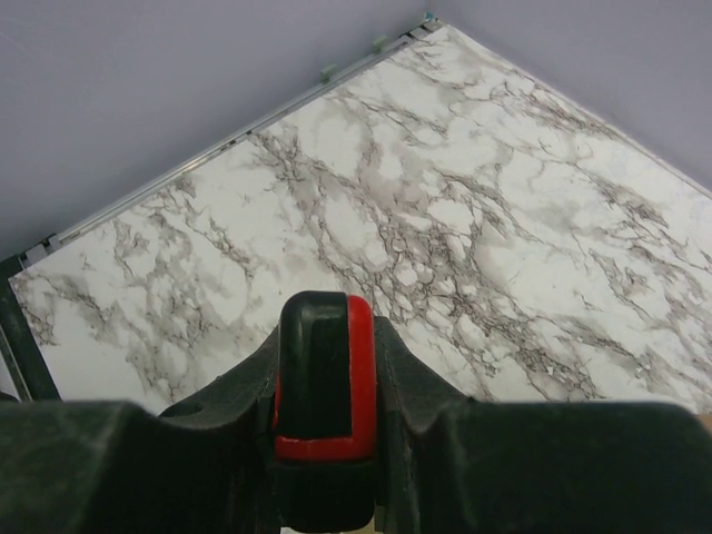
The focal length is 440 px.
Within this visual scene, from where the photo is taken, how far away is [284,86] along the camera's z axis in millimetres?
641

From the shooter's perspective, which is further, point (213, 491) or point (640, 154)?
point (640, 154)

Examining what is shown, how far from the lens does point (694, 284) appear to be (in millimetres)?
462

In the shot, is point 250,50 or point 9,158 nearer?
point 9,158

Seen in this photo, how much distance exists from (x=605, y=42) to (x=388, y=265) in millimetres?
379

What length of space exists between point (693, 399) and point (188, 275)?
1.742 feet

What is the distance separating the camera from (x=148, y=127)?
0.550 m

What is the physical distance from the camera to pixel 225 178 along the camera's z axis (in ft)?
1.826

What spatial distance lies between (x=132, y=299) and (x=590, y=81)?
0.628 meters

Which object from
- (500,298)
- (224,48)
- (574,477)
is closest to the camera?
(574,477)

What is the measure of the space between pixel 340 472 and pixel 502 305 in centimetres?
41.2

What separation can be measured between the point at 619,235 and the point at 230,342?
17.62 inches

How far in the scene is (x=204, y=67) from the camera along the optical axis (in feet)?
1.780

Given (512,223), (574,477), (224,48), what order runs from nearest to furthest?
(574,477) → (512,223) → (224,48)

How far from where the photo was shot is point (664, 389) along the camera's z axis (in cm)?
41.3

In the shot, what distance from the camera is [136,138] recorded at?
1.800 feet

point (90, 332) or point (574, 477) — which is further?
point (90, 332)

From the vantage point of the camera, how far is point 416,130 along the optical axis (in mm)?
580

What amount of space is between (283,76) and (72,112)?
0.909 ft

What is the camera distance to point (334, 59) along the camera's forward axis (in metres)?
0.670

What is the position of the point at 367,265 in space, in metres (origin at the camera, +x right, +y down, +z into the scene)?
(0.009, -0.005, 0.489)

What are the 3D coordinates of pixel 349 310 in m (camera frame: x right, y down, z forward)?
(-0.002, 0.008, 0.091)

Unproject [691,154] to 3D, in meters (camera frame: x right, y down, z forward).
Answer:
(0.399, -0.140, 0.518)
